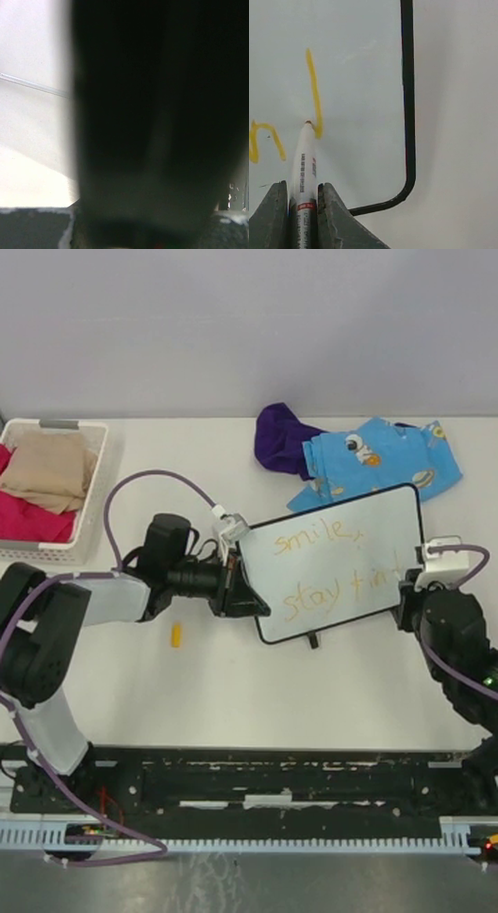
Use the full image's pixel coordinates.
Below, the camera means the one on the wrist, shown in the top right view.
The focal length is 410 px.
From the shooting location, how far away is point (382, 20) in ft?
0.645

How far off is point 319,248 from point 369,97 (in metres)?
0.121

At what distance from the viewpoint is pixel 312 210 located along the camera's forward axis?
0.122 meters

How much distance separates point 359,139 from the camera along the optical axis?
22.5 cm

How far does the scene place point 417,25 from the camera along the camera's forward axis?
36.1cm

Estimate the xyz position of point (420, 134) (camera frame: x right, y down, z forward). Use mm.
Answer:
(34, 8, 318)

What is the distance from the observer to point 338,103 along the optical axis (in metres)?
0.212

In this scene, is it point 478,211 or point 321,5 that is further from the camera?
point 478,211

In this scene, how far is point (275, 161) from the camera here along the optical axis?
0.725ft

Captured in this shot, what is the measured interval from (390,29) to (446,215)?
0.149 metres

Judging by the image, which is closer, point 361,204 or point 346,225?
point 346,225

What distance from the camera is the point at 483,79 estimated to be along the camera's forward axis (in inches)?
13.61

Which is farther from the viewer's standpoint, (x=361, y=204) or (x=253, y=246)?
(x=361, y=204)

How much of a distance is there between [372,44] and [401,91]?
0.101ft

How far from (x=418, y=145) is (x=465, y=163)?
36 mm

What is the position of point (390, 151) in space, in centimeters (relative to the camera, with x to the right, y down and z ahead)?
(0.9, 1.5, 23.2)

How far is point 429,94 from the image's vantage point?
33.4 centimetres
